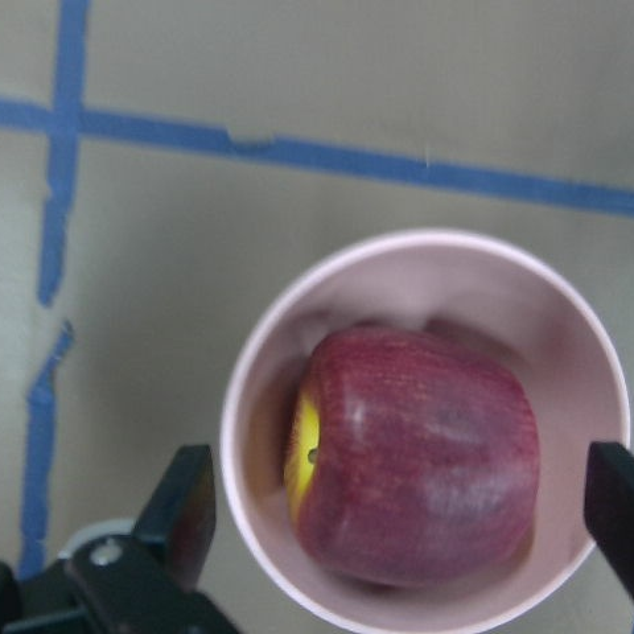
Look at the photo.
the apple at pixel (411, 469) span across - 2.9 inches
